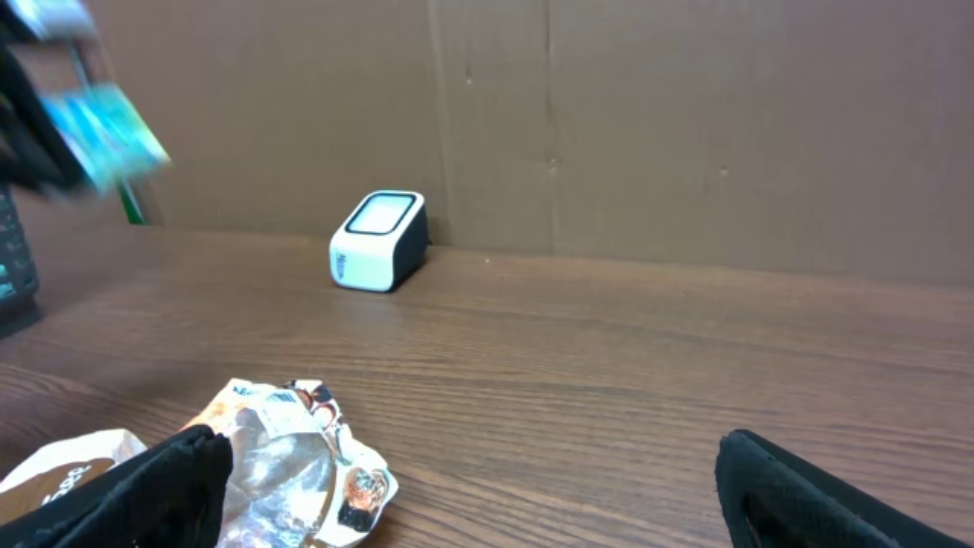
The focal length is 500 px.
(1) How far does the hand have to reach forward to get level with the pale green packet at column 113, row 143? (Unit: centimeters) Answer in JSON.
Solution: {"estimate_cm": 26.6}
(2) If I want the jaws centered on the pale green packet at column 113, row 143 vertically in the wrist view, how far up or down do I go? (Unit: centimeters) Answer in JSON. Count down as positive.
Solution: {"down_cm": -1.2}
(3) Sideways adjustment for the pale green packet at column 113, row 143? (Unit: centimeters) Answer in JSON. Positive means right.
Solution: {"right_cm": -25.4}
